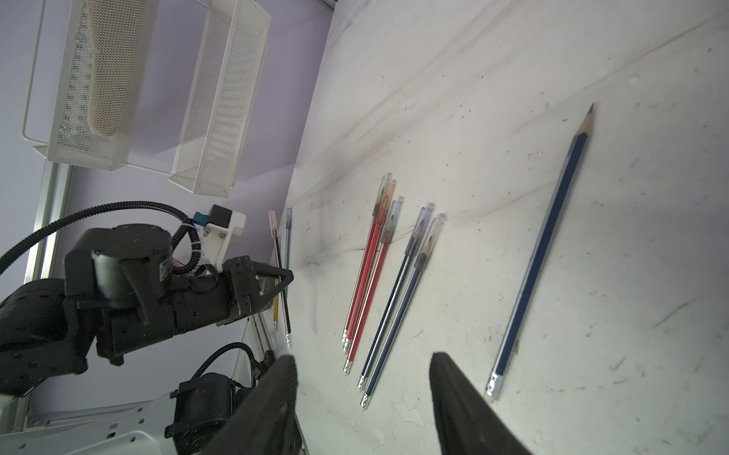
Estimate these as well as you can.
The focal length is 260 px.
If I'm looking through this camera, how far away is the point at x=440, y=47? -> 0.278 m
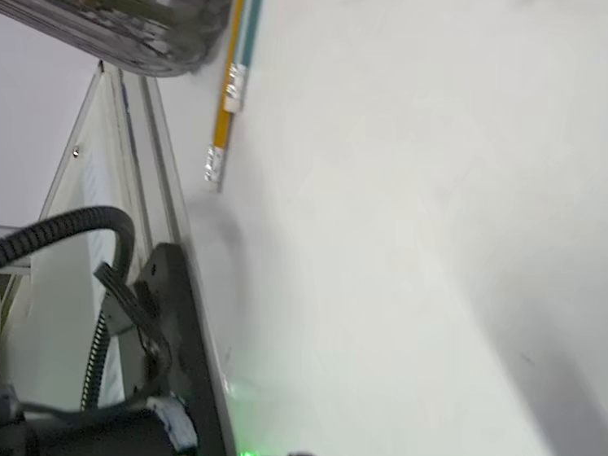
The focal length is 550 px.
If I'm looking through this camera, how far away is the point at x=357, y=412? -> 0.161 m
